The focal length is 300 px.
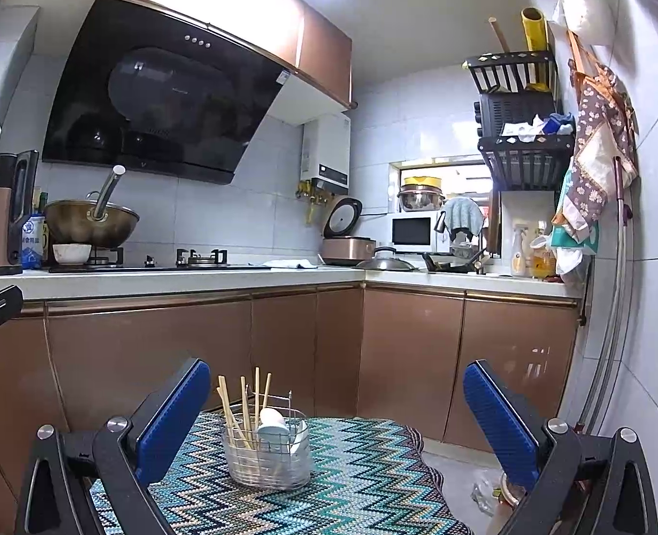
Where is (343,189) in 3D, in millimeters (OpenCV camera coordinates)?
(95, -501, 1869)

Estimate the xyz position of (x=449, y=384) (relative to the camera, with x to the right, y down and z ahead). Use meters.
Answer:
(0.478, 0.466, 1.055)

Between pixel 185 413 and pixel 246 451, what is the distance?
15.07 inches

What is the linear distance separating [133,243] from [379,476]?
1.164m

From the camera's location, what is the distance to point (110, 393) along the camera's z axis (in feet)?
1.625

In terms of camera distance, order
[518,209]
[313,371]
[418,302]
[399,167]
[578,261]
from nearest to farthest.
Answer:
[578,261]
[313,371]
[418,302]
[518,209]
[399,167]

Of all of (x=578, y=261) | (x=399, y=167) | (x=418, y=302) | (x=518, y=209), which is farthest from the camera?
(x=399, y=167)

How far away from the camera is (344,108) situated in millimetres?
1429

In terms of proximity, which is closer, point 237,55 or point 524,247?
point 237,55

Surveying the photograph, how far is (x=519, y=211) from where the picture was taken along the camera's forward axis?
134.6cm

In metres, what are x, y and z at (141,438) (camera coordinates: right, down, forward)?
(-0.056, 0.050, 0.064)

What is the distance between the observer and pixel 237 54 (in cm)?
87.4

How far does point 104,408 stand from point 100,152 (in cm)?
87.2

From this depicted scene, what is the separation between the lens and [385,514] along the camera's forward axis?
335 millimetres

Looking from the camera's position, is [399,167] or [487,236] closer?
[487,236]

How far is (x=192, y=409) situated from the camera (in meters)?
0.096

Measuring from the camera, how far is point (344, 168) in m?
1.863

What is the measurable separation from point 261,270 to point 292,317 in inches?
7.22

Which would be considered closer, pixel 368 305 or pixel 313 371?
pixel 313 371

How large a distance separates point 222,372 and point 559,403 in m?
1.166

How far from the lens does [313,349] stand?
1057 mm

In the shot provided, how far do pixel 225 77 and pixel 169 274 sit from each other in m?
0.772

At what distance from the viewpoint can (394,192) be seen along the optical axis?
6.085ft
